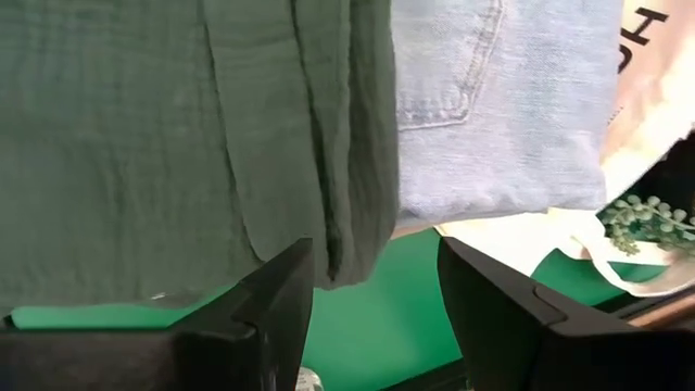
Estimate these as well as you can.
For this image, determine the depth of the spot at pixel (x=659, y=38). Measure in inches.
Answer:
10.9in
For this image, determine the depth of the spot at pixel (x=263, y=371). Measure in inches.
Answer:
2.4in
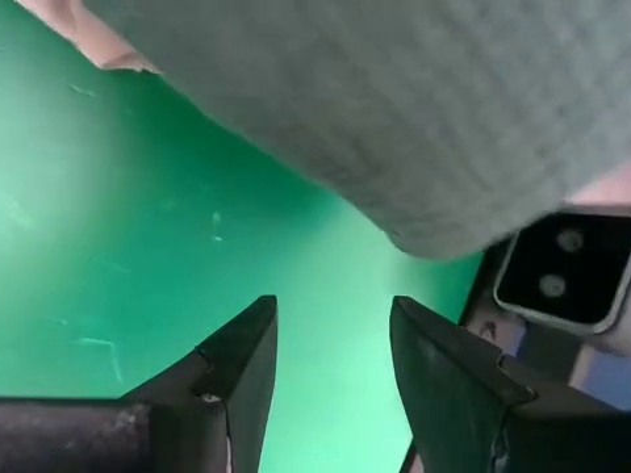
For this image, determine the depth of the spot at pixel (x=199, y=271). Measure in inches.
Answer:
5.3in
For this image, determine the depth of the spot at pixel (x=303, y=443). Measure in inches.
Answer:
6.0in
